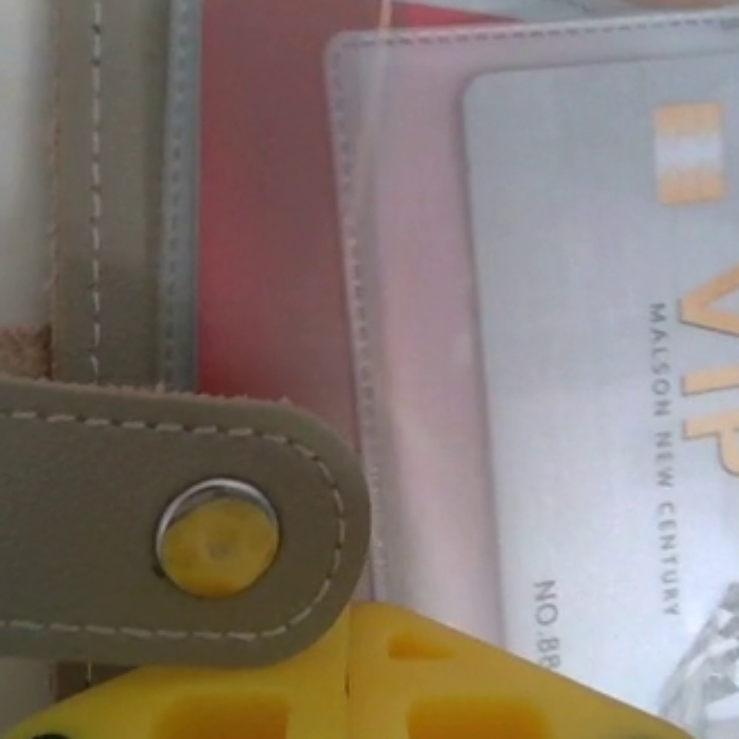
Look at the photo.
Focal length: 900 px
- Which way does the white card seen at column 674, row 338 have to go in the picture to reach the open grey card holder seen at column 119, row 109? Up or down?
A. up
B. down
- A
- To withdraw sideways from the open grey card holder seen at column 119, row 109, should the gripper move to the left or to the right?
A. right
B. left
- A
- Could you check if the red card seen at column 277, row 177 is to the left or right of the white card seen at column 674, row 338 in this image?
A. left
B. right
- A
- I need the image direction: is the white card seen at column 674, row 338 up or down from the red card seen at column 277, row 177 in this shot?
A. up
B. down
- B
